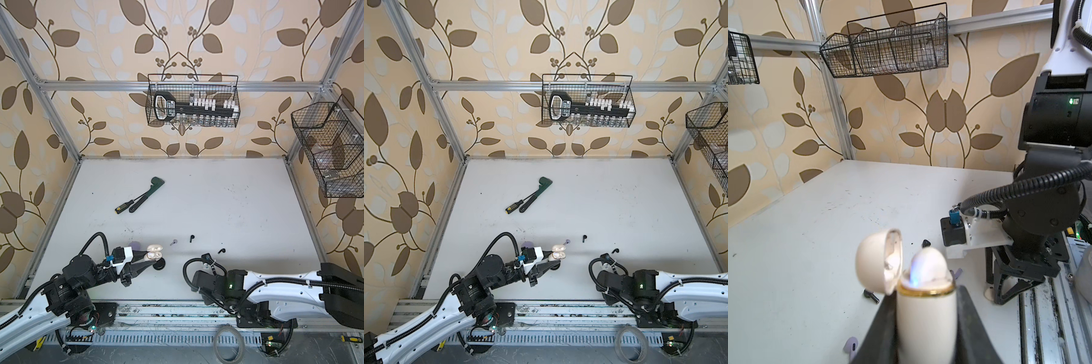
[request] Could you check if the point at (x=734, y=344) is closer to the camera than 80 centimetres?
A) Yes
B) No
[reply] A) Yes
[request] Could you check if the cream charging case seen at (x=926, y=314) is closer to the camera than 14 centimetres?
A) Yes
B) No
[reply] A) Yes
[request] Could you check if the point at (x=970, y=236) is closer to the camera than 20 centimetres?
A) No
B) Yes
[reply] A) No
